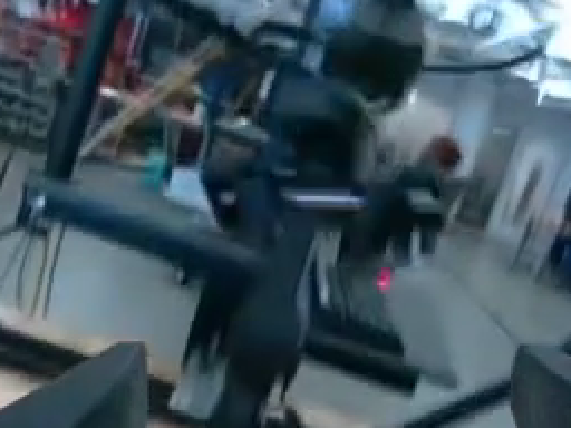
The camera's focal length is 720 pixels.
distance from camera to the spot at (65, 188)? 124.1 centimetres
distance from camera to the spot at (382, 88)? 50.0 centimetres
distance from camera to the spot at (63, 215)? 120.4 centimetres
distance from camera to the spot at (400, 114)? 49.6 centimetres
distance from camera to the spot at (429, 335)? 129.0 centimetres
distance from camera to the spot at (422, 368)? 110.0 centimetres
